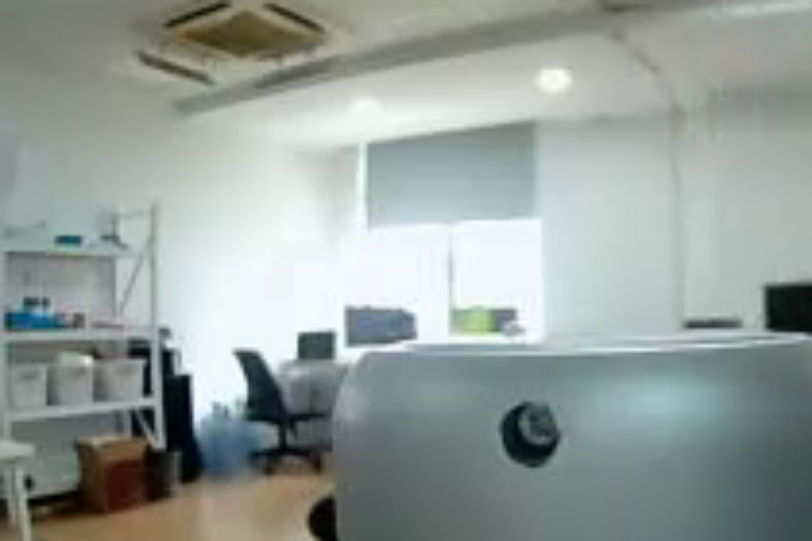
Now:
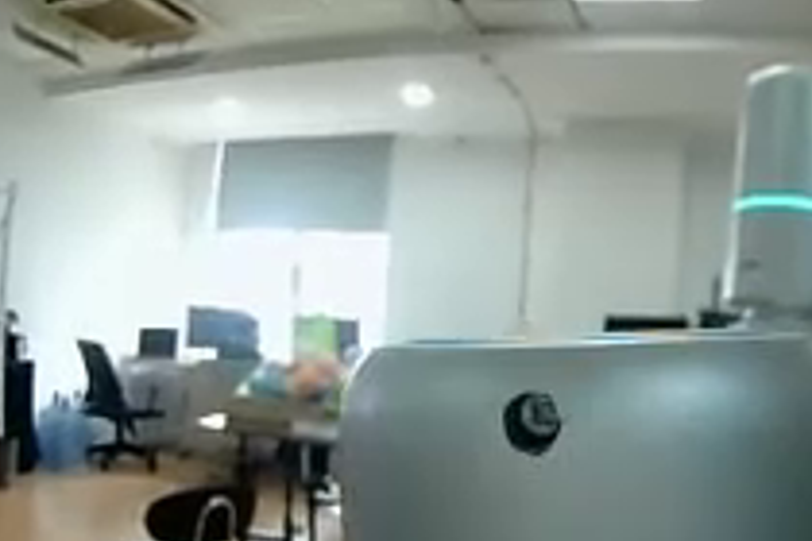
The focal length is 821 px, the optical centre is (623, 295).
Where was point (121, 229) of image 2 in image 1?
[270, 239]
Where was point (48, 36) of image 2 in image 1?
[174, 59]
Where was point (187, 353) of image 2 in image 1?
[346, 353]
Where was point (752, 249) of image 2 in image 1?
out of view
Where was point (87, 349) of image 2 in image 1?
[244, 358]
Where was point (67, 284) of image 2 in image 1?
[220, 295]
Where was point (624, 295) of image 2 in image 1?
[781, 262]
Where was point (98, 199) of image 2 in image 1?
[244, 211]
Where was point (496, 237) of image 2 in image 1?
[648, 214]
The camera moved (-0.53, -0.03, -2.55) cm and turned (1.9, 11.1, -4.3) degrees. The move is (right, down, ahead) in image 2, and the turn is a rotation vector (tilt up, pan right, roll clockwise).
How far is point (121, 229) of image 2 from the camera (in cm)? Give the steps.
Match in image 1: (270, 239)
Lens distortion: too large to triangulate
Depth by eye ≈ 502.1 cm
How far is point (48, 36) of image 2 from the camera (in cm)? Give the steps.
Match in image 1: (174, 59)
Lens distortion: too large to triangulate
Depth by eye ≈ 366.7 cm
